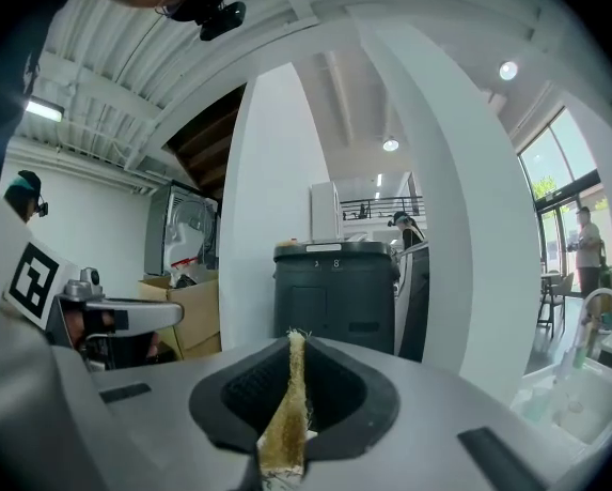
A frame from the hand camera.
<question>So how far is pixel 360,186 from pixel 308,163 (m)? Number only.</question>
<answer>4.02</answer>
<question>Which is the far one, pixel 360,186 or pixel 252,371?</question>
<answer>pixel 360,186</answer>
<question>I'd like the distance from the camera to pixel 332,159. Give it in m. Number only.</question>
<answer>4.93</answer>
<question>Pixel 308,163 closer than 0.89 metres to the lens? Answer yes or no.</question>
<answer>no</answer>
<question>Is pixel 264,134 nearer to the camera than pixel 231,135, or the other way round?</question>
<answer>pixel 264,134</answer>
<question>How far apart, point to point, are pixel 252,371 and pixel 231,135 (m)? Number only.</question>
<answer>2.09</answer>
